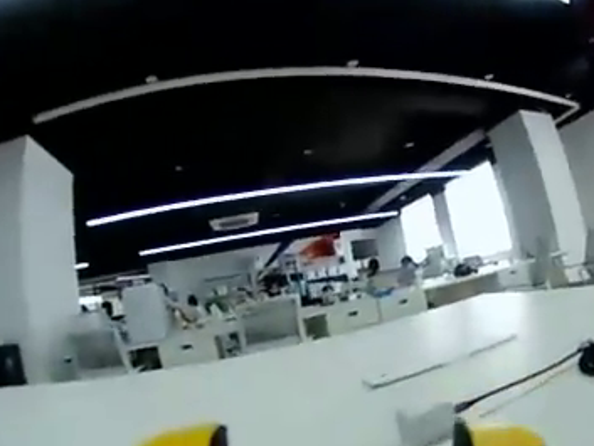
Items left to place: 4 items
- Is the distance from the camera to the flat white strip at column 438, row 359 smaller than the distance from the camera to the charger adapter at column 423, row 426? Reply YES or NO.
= NO.
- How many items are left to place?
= 4 items
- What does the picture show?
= It shows an open office with a dark ceiling, long strip lights, white desks and people in the background, seen from over a white tabletop.
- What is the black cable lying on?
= The black cable is lying on the white desk in the foreground.
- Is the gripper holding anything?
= No, the gripper doesn't appear to be holding anything.
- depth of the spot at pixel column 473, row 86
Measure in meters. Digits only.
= 3.50
